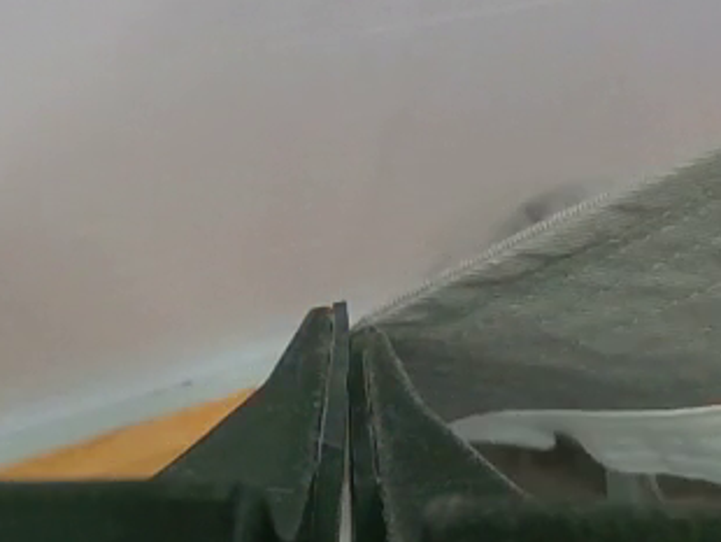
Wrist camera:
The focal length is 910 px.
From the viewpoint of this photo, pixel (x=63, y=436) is 22.8 inches away.
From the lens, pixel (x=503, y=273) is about 5.6 inches away.
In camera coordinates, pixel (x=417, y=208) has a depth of 24.4 inches.
